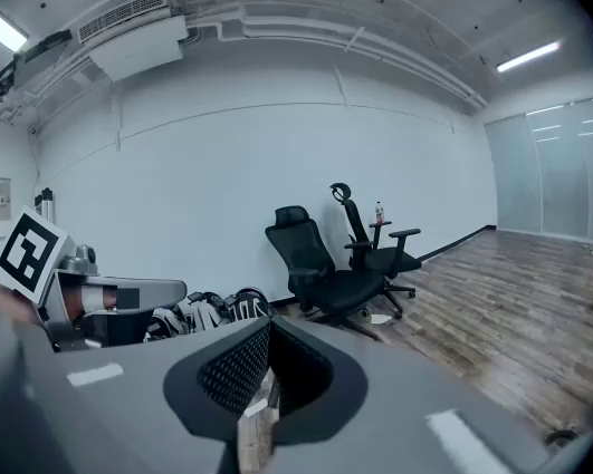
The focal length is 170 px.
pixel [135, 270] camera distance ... 1.30 metres
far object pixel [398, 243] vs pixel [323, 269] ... pixel [323, 269]
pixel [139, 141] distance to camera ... 1.19 metres
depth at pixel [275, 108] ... 1.54 metres
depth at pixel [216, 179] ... 1.46 metres
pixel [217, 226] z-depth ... 1.51 metres
